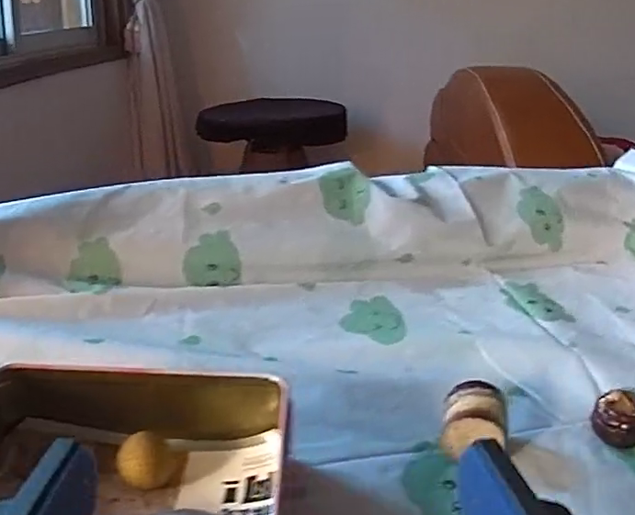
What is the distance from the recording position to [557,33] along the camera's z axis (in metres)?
2.206

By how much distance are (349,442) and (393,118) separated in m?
2.344

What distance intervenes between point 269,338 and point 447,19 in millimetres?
2286

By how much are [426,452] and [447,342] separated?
9.9 centimetres

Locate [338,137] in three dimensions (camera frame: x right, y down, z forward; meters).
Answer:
(0.084, -0.462, 2.125)

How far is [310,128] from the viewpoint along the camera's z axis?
81.04 inches

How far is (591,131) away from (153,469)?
4.530 feet

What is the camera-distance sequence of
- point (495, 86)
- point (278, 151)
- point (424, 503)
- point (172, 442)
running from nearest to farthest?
1. point (424, 503)
2. point (172, 442)
3. point (495, 86)
4. point (278, 151)

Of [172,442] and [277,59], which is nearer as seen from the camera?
[172,442]

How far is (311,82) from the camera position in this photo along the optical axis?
2.458 meters

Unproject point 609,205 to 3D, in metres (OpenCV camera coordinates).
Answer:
(0.282, -0.054, 0.490)

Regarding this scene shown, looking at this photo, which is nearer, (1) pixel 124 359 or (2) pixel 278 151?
(1) pixel 124 359

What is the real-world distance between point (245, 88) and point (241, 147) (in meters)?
0.354

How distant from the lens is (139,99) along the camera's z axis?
2.226 meters

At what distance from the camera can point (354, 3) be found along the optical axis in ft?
7.524

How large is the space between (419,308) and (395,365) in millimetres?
78

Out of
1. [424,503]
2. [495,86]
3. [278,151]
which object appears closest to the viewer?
[424,503]

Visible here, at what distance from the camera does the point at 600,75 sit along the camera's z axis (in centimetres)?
224.4

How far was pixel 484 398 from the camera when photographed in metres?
0.252

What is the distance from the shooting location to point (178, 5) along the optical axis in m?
2.343

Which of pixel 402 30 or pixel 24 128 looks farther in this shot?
pixel 402 30

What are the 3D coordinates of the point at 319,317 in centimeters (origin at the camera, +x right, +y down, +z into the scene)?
(0.1, 4.0, 38.0)

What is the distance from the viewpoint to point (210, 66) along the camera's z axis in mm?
2479
